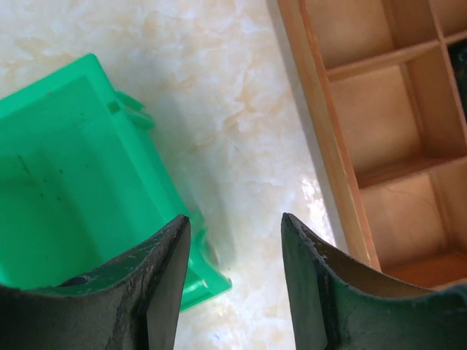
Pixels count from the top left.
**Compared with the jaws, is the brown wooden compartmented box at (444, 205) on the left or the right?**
right

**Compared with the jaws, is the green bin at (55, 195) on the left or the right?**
left

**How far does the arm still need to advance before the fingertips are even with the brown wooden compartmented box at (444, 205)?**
approximately 70 mm

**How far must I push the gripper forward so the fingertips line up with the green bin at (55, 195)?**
approximately 76 mm

